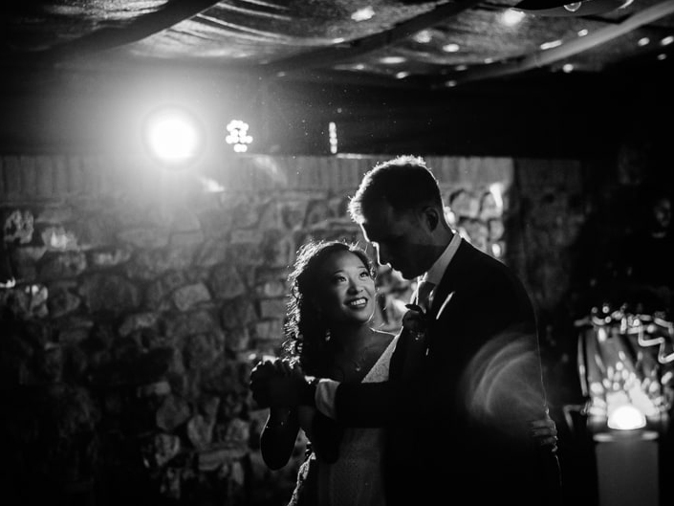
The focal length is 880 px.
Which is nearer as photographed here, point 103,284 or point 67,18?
point 67,18

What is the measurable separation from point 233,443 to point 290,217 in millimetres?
1383

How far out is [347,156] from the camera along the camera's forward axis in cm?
549

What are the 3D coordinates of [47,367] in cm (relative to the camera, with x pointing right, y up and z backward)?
(-152, -60, -459)

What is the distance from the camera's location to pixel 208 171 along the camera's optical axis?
199 inches

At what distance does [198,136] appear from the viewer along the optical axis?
5.02 m

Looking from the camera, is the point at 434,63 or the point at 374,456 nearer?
the point at 374,456

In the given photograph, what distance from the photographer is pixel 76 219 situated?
4.74 metres

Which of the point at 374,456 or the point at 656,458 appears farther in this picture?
the point at 656,458

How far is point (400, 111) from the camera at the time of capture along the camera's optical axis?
5676 millimetres

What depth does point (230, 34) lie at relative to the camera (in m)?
4.20

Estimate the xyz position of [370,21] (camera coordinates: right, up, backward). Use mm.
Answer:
(157, 1084, -4114)

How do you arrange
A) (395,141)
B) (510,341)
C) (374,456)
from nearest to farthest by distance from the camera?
(510,341)
(374,456)
(395,141)

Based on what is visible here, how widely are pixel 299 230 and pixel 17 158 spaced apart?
167 centimetres

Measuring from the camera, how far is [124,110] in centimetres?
485

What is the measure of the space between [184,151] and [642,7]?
8.30 ft

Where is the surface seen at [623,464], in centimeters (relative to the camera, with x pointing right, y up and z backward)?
(174, -128, -529)

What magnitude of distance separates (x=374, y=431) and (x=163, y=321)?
2.02m

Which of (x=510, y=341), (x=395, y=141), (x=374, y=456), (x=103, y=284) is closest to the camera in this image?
(x=510, y=341)

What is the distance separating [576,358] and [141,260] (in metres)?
2.88

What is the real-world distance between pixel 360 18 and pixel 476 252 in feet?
5.58

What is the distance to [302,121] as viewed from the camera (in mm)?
5344

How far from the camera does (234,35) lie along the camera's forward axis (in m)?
4.22
